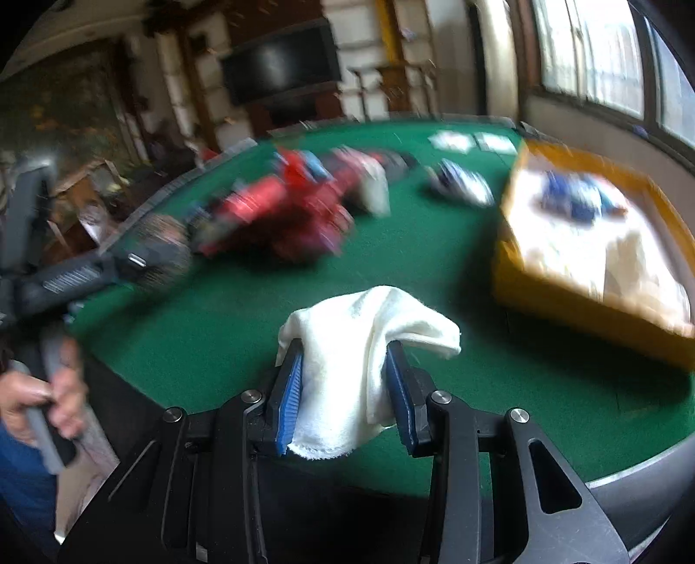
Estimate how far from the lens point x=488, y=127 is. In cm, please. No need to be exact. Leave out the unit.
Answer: 56
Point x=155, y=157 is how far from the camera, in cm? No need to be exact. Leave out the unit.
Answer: 293
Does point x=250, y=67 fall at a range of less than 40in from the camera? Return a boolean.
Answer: false
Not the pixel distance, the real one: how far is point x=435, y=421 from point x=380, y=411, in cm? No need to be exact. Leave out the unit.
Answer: 3
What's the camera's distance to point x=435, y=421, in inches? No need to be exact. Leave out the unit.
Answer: 3
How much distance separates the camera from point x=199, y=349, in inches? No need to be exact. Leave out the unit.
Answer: 7
